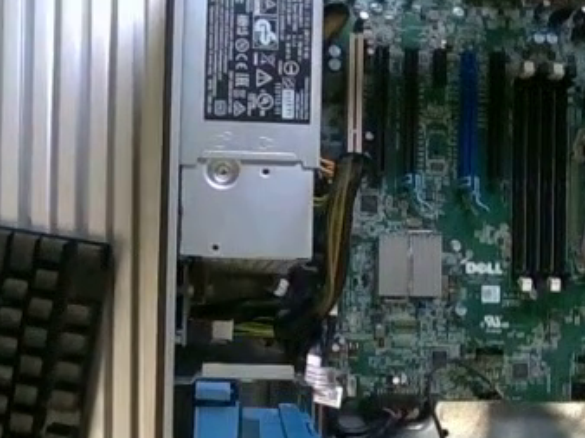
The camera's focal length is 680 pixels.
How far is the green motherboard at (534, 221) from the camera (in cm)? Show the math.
Physical span ≈ 28.4 cm
Edge pixels: (532, 400), (537, 0)
Span in the image = √((537 − 532)² + (400 − 0)²) = 400 px
Distance from the camera = focal length × physical span / span in the image = 680 × 28.4 / 400 = 48.3 cm
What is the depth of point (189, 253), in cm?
32.0
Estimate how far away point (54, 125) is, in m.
0.480
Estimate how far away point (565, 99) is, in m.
0.478
